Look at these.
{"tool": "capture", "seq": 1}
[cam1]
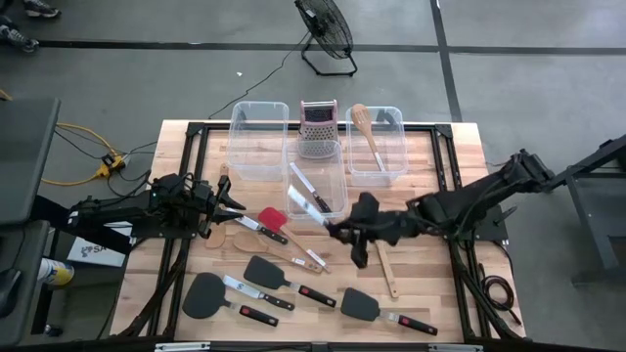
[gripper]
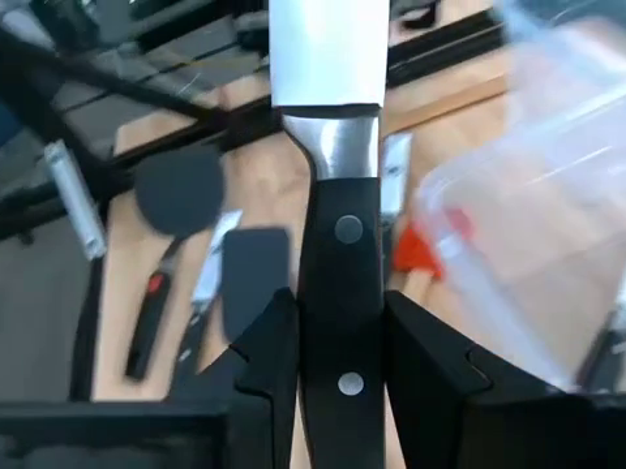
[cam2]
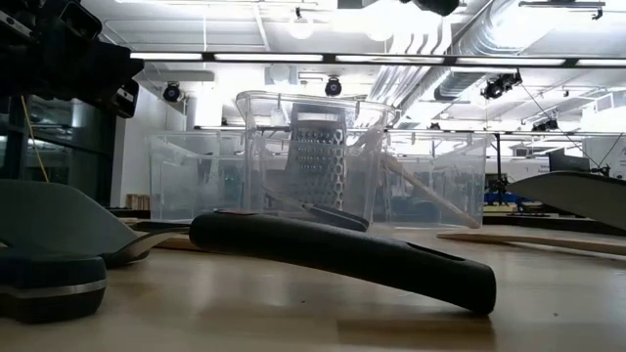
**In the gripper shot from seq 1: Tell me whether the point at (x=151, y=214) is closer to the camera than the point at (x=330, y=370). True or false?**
False.

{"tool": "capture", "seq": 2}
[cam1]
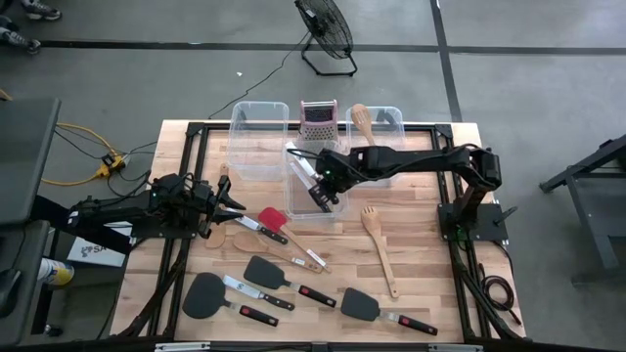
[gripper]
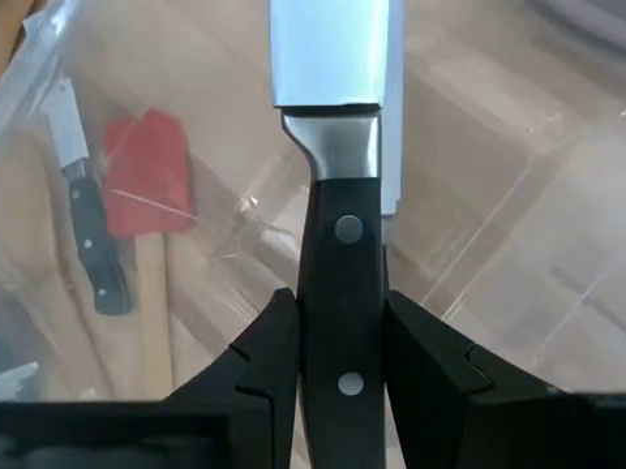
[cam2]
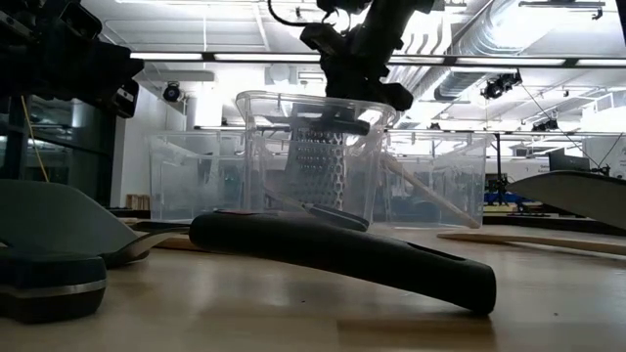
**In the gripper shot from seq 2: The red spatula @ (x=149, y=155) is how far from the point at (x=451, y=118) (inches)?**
8 inches.

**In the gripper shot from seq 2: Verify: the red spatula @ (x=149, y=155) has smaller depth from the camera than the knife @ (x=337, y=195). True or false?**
False.

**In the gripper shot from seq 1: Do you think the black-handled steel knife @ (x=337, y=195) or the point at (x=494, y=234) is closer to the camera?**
The black-handled steel knife @ (x=337, y=195).

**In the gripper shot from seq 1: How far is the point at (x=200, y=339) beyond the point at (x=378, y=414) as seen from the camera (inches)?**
12 inches.

